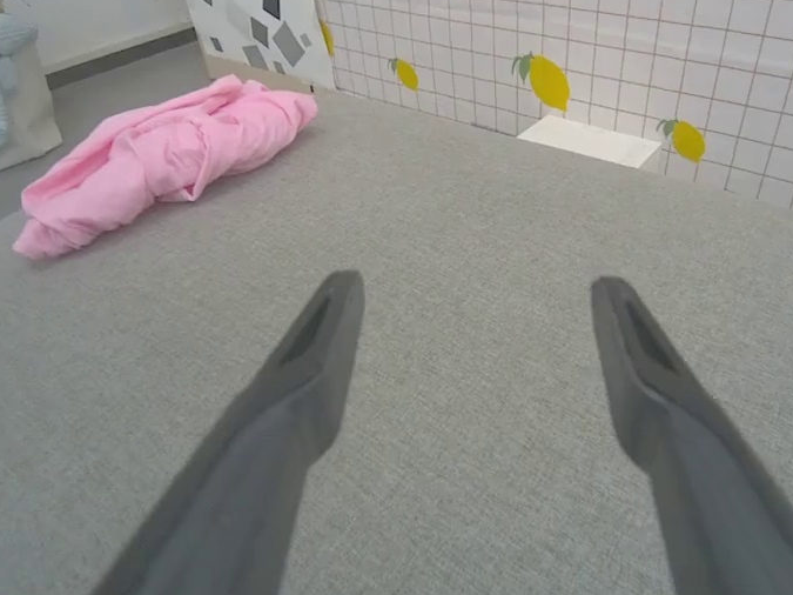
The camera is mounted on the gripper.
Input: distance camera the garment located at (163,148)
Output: It's about 41.1cm away.
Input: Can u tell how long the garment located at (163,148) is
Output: Estimated 22.4cm.
